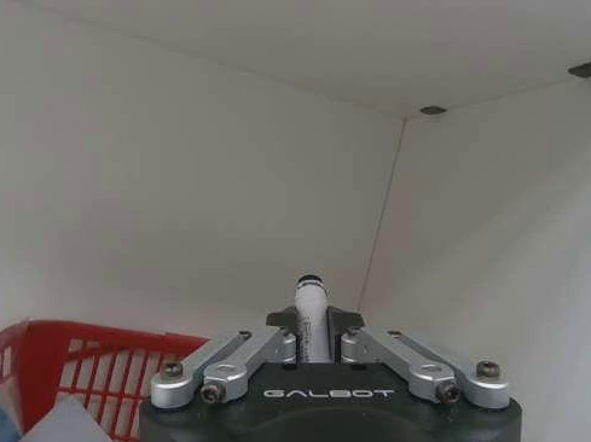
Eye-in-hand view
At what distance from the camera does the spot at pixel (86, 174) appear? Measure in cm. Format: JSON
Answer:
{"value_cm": 33.4}
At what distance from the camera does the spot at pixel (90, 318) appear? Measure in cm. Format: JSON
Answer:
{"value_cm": 34.2}
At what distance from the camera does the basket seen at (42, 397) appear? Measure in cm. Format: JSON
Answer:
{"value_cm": 31.6}
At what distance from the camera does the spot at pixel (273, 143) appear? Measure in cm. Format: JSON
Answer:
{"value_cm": 36.7}
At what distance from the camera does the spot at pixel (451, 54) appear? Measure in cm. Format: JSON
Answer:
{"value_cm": 23.9}
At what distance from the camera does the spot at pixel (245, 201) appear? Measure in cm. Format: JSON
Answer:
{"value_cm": 36.5}
